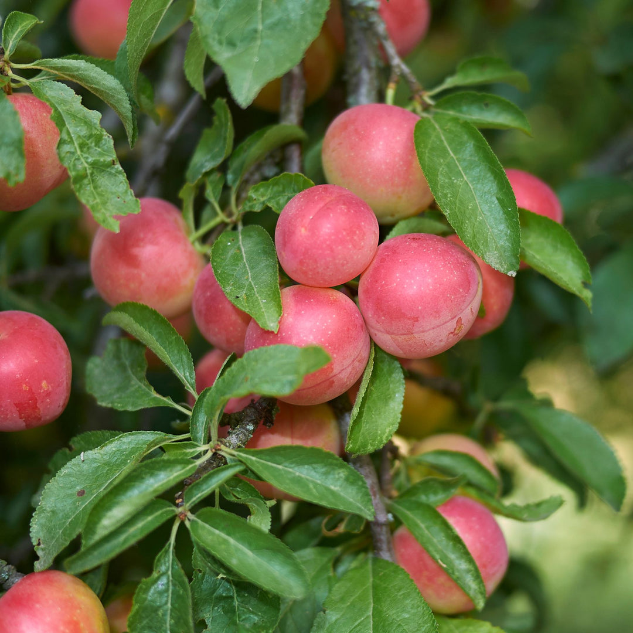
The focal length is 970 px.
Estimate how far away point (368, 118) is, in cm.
25.8
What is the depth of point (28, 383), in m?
0.244
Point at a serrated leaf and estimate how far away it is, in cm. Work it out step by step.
Position in the image: (470, 189)
Edges: (431, 116), (514, 271)
Size in the image = √((514 − 431)² + (271 − 116)²) = 176 px
Real size ≈ 4.4 cm
Distance = focal length × real size ÷ size in the image = 970 × 4.4 ÷ 176 = 24.2 cm
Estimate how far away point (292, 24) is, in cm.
21.8
